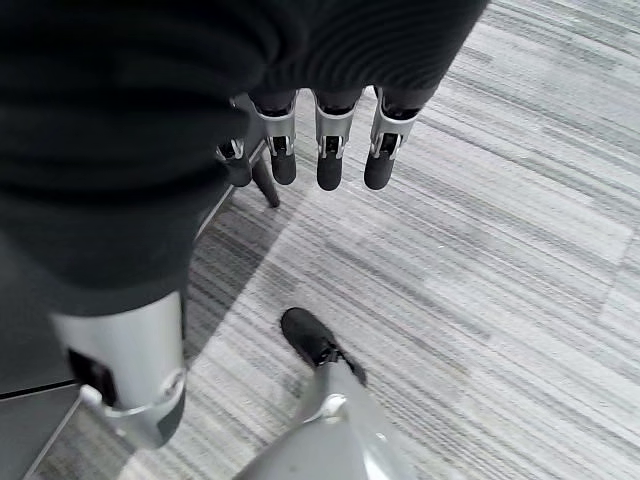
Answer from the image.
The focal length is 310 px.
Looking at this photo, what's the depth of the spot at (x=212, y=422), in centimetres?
about 55.5 cm
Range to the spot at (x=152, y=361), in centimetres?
about 8.4 cm
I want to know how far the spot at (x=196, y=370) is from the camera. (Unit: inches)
about 22.9 in
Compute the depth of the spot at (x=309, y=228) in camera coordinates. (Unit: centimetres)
about 62.8 cm
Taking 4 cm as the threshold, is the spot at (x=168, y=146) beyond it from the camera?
yes
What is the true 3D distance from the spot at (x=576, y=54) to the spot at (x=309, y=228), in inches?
about 26.3 in
